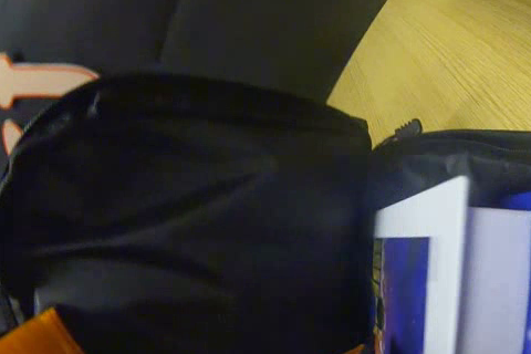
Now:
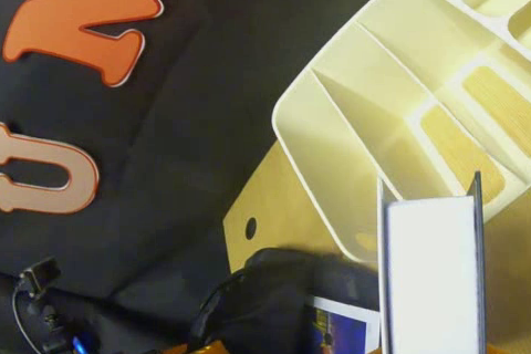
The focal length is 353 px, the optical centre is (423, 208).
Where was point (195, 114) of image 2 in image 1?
[244, 6]
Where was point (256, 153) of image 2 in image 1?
[336, 63]
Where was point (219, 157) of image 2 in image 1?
[285, 70]
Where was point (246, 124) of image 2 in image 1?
[318, 19]
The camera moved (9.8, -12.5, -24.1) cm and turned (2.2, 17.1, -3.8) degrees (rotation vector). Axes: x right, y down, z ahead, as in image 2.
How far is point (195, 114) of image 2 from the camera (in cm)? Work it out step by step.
In image 1: (244, 6)
Lens distortion: too large to triangulate
Depth ≈ 53.4 cm
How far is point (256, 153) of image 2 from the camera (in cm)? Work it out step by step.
In image 1: (336, 63)
Lens distortion: too large to triangulate
Depth ≈ 71.2 cm
